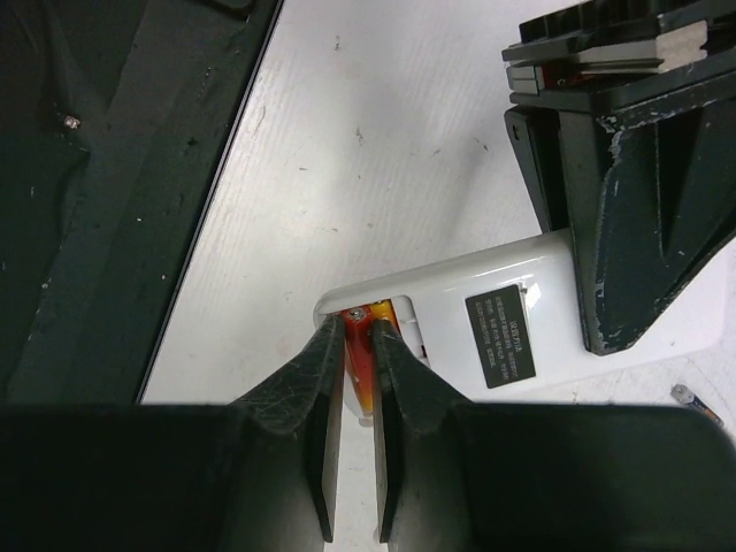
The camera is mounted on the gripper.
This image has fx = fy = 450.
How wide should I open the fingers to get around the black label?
0.6 inches
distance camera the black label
5.8 inches
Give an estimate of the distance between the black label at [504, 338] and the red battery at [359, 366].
1.9 inches
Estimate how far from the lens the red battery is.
5.8 inches
